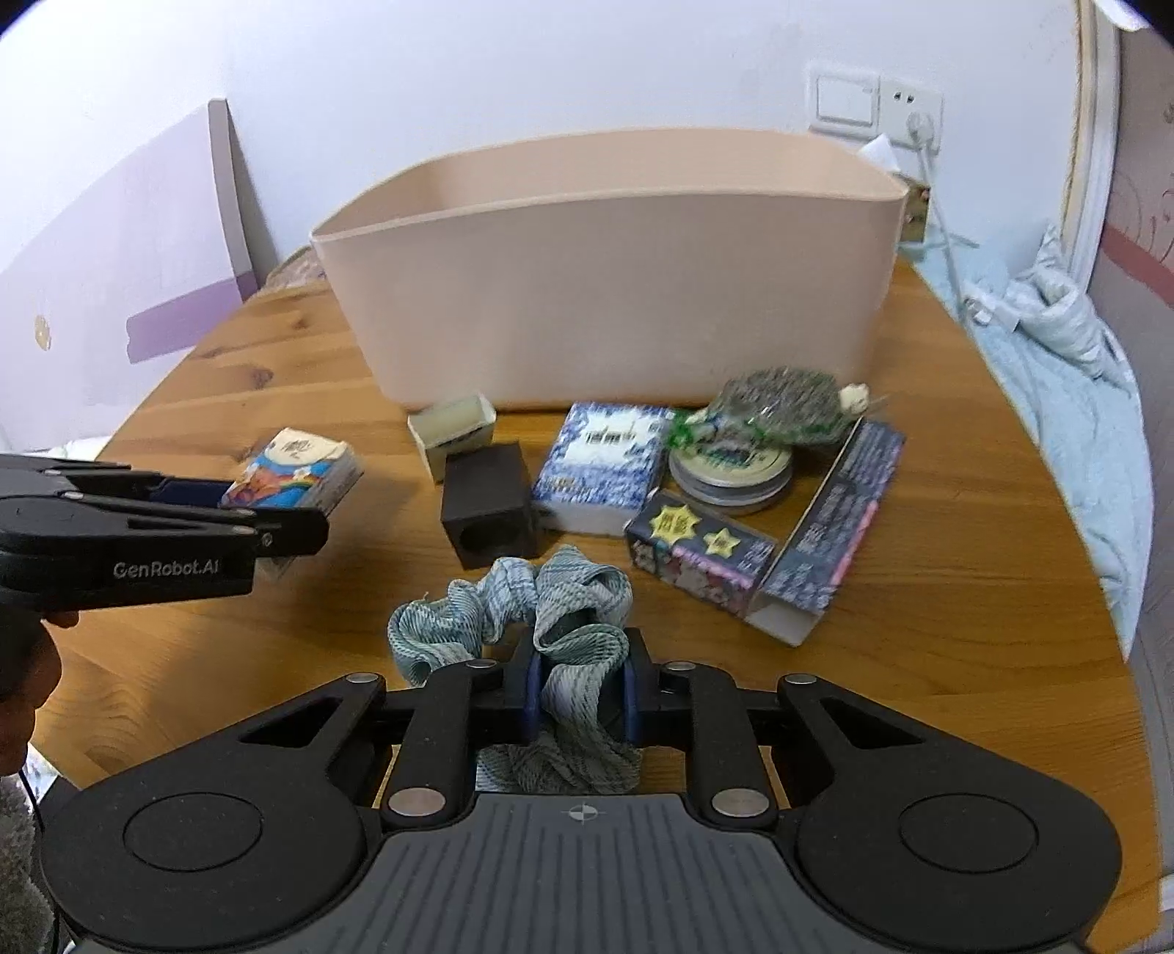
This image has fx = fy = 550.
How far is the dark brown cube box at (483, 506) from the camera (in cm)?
21.0
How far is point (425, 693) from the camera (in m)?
0.09
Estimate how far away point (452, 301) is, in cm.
22.9
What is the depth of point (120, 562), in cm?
9.8
